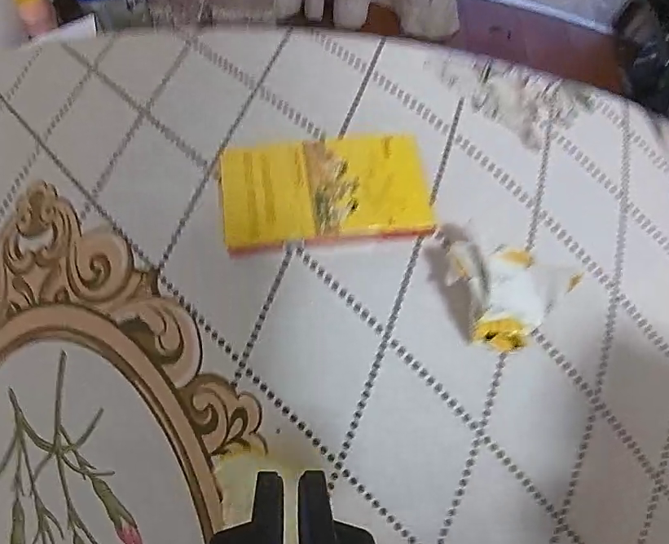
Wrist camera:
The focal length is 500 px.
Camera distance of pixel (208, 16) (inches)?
Approximately 32.4in
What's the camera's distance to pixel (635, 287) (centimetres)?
Approximately 24.7cm
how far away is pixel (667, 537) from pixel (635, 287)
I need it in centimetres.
Approximately 13.9cm
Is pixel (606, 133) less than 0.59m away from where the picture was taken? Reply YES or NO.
YES
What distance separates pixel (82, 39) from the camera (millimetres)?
Approximately 290mm
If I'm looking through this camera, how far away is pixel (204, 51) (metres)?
Approximately 0.285m
